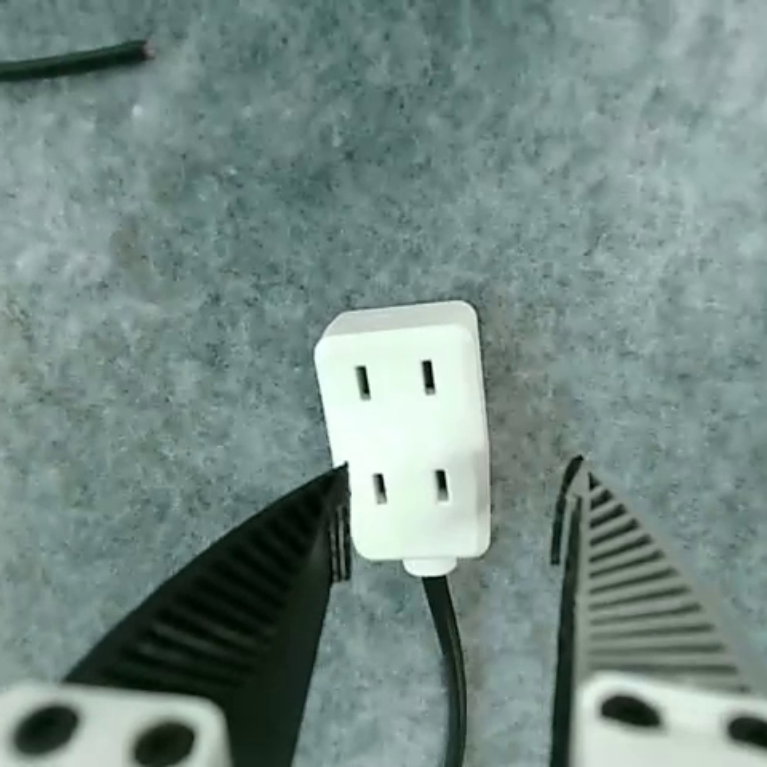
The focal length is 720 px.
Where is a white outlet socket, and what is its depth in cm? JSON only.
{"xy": [406, 432], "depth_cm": 13.1}
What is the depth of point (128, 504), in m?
0.167
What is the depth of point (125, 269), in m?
0.148
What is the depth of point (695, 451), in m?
0.146
